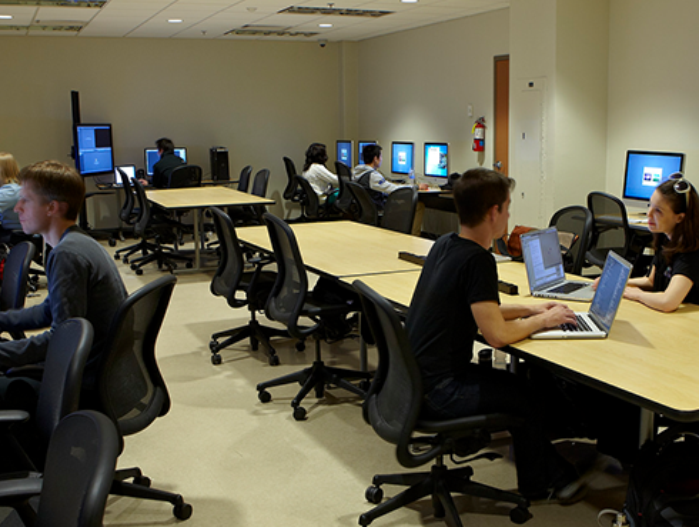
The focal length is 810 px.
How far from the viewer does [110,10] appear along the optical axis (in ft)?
28.2

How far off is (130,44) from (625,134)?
731 centimetres

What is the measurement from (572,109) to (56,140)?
287 inches

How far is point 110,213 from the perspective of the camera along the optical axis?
38.5 feet

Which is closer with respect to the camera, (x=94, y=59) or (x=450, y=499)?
(x=450, y=499)

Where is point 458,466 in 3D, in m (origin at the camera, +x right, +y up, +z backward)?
(0.49, -0.90, -3.55)

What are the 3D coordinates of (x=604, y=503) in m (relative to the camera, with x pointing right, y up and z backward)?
(0.99, -0.93, -3.07)

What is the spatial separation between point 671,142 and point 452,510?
4968mm

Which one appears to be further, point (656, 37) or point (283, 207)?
point (283, 207)

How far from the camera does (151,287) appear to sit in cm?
281

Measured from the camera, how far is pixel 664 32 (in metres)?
6.76

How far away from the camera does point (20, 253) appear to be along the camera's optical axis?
3.66 metres

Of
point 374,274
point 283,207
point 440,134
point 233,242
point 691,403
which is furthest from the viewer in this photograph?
point 283,207

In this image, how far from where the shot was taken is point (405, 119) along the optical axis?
36.4ft

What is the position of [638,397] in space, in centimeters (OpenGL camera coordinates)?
(80, -37, -219)

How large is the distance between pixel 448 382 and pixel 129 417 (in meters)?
1.15

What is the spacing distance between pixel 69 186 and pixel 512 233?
2.49 metres

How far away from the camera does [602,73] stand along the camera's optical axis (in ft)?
24.0

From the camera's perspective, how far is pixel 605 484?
3228 mm

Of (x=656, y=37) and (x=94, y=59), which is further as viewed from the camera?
(x=94, y=59)

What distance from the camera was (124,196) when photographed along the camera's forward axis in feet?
38.5

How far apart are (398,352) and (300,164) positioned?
10448 mm

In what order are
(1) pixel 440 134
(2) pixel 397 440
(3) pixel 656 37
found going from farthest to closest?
(1) pixel 440 134 > (3) pixel 656 37 > (2) pixel 397 440
